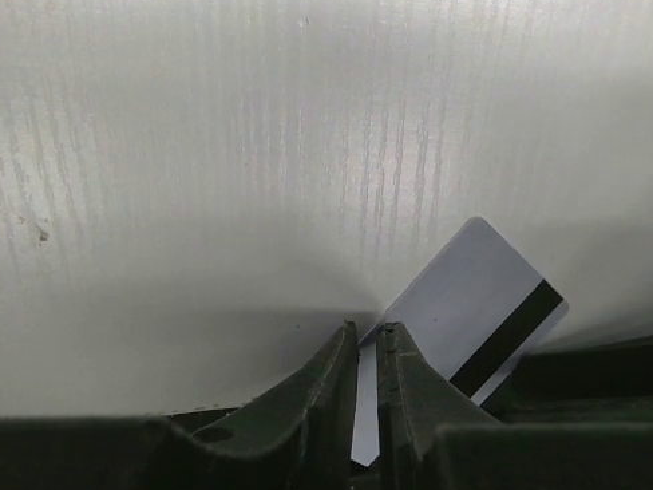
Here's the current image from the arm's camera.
Is the silvery credit card at [479, 307] further left than the gripper is? Yes or no?
no
How far forward must the end effector still travel before its fingertips draw level with the silvery credit card at [479, 307]?
1.3 centimeters
